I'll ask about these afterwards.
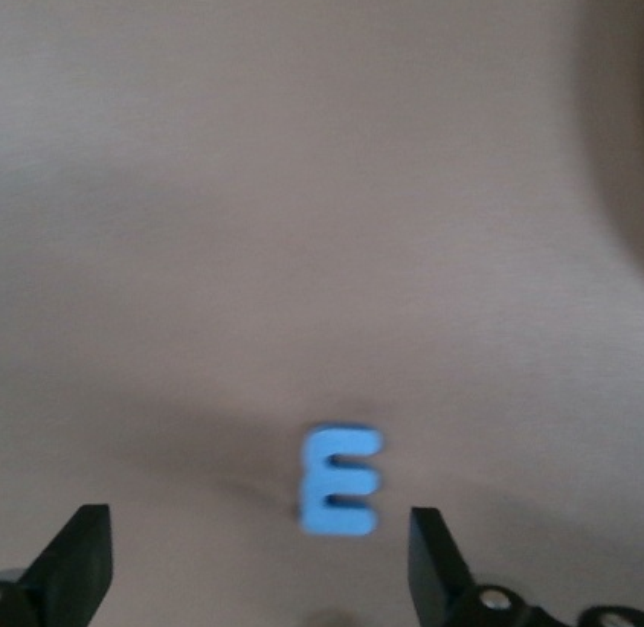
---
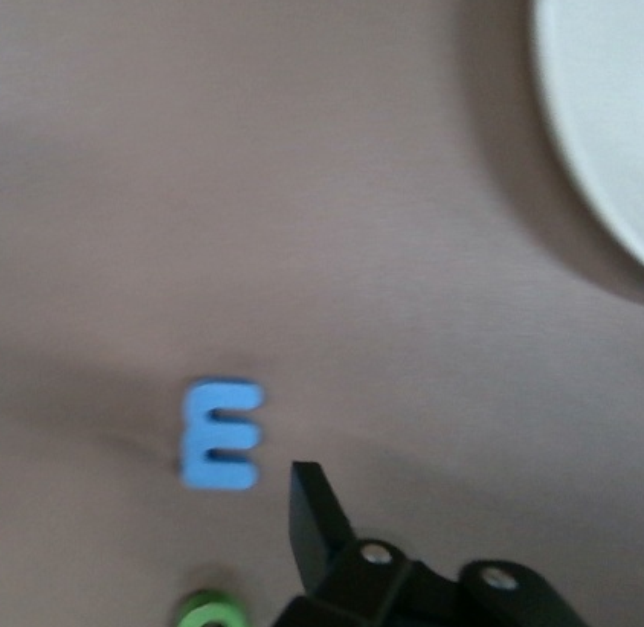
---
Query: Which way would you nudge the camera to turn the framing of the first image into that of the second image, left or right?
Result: Right
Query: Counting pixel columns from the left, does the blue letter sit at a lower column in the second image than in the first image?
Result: Yes
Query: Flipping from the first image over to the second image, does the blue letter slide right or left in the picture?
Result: Left
